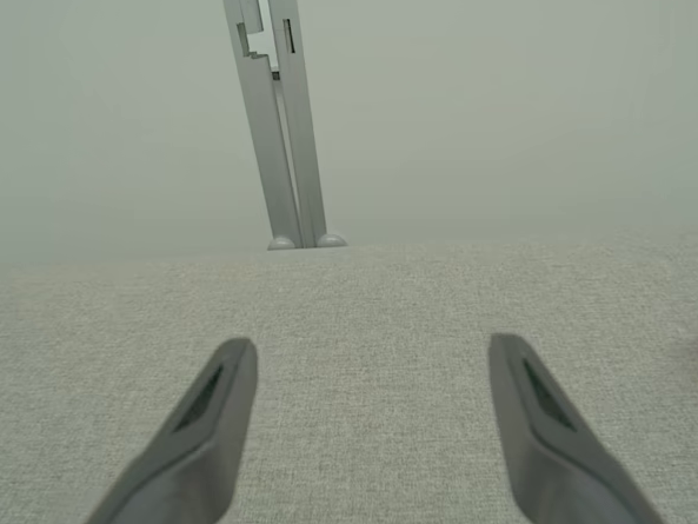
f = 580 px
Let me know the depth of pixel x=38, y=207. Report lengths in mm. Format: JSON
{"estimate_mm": 797}
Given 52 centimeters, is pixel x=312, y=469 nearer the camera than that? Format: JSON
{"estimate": true}
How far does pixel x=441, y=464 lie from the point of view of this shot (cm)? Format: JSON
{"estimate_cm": 25.1}
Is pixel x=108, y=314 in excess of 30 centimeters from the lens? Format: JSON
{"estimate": true}
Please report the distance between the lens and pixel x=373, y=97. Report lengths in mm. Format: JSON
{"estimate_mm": 694}
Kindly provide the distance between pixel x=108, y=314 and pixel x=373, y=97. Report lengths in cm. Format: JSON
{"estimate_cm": 42.3}
